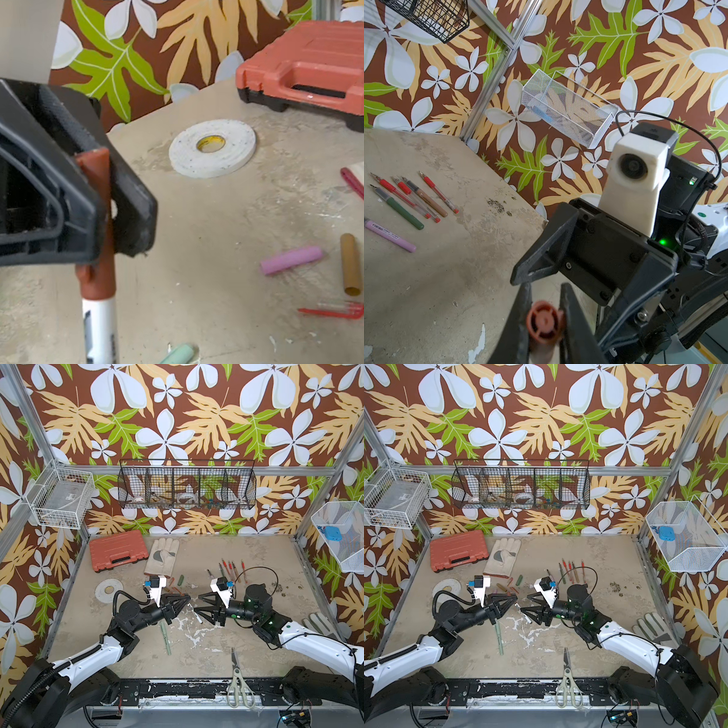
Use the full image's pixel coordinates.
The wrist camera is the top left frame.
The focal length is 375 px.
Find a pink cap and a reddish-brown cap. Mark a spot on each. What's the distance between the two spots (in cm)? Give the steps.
Pink cap: pixel (291, 261), depth ~ 35.2 cm
Reddish-brown cap: pixel (96, 286), depth ~ 10.5 cm
Difference across the image ~ 16.2 cm
Depth difference = 35.2 - 10.5 = 24.7 cm
Total distance = sqrt(difference across the image**2 + depth difference**2) = sqrt(16.2**2 + 24.7**2) = 29.5 cm
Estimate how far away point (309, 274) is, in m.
0.349
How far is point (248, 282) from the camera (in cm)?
36.2
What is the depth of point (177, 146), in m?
0.552
